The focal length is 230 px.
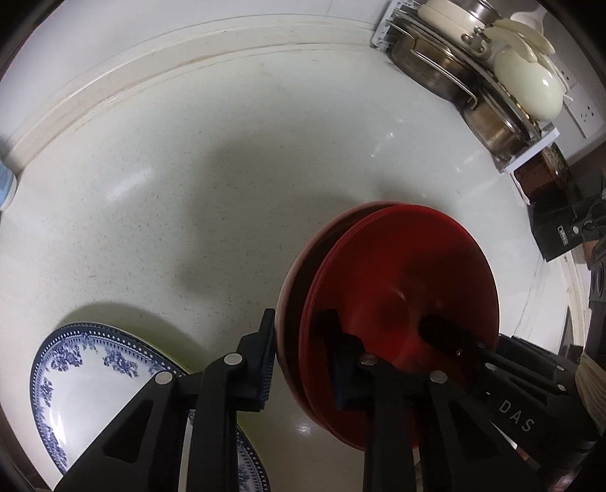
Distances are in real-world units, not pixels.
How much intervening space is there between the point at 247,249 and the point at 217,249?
0.072 ft

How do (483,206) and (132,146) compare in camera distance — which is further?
(483,206)

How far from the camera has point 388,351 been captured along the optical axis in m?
0.144

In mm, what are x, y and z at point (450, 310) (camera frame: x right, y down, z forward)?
(99, 35, 128)

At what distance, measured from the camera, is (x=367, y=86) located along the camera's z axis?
0.268m

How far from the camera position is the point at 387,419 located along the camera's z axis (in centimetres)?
4.9

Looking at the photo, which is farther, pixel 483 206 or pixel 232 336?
pixel 483 206

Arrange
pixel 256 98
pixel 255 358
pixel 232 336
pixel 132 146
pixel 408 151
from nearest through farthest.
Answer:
pixel 255 358, pixel 232 336, pixel 132 146, pixel 256 98, pixel 408 151

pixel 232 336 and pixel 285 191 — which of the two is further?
pixel 285 191

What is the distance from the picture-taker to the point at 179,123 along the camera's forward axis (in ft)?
0.606

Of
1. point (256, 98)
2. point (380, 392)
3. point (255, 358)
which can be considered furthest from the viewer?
point (256, 98)

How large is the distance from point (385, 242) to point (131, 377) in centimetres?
17.7

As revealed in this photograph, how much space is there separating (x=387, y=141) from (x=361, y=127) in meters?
0.035

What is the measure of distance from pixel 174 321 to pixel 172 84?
281mm

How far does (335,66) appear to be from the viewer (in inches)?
10.67

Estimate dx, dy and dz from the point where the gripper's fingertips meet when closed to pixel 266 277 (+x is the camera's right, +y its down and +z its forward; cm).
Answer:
(-2.3, -2.0, 3.0)

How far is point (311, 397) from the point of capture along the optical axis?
0.254ft

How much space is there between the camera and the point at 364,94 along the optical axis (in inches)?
10.10

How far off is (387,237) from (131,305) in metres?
0.177

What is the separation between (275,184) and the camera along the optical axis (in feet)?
0.602

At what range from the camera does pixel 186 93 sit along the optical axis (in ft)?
0.654

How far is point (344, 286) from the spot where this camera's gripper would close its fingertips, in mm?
32

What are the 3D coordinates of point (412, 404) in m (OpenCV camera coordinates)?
(0.039, 0.051, 0.061)

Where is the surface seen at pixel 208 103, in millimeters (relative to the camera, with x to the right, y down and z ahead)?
(-100, -167, 199)

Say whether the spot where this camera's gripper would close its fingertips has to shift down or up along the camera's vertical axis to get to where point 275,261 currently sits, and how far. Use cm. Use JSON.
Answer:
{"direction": "up", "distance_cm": 3.2}

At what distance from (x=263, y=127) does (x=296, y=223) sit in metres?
0.109

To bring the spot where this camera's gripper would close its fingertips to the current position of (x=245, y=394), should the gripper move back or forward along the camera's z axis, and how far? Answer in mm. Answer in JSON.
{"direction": "back", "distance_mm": 65}
